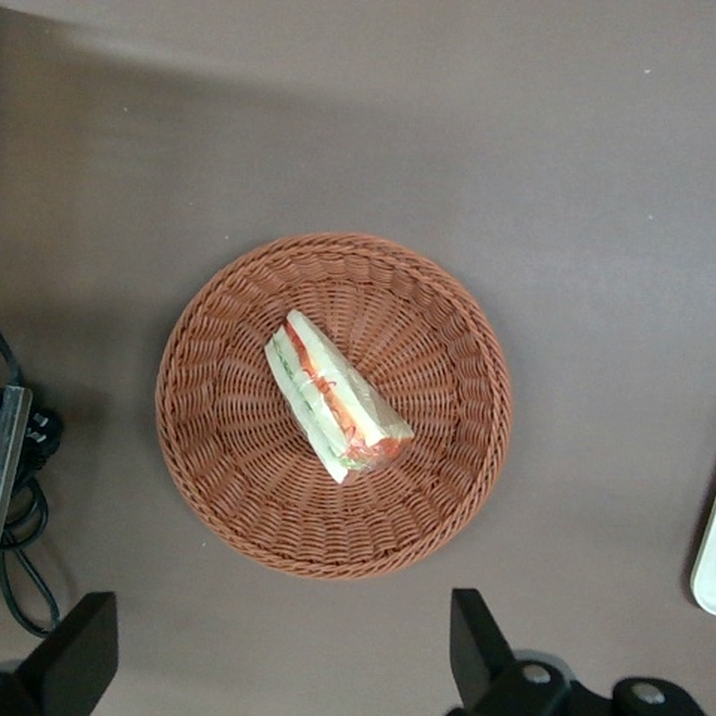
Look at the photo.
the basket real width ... 29.3 cm
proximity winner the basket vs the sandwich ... the sandwich
